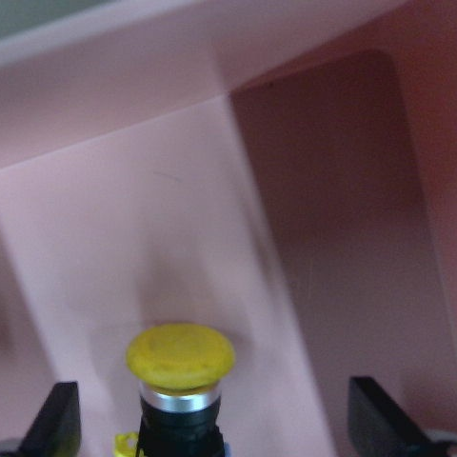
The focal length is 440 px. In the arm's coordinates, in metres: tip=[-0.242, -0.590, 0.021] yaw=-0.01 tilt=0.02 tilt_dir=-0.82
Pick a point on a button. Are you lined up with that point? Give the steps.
Button: at (178, 367)
Going straight down, the gripper lands at: (211, 389)
Error right in the picture ≈ -0.012 m
Error up in the picture ≈ 0.016 m
Picture right, in the arm's axes = (cos(yaw), sin(yaw)) = (cos(-0.01), sin(-0.01)) = (1.000, -0.010)
Picture up, in the arm's axes = (-sin(yaw), cos(yaw)) = (0.010, 1.000)
Move = error right × picture right + error up × picture up = -0.012 × (1.000, -0.010) + 0.016 × (0.010, 1.000) = (-0.012, 0.016) m
New position = tip + move = (-0.242, -0.590) + (-0.012, 0.016) = (-0.254, -0.574) m
Length of the move = √((-0.012)² + 0.016²) = 0.02000 m
Lined up (within 0.02 m)? 0.02000 ≥ 0.02, so no
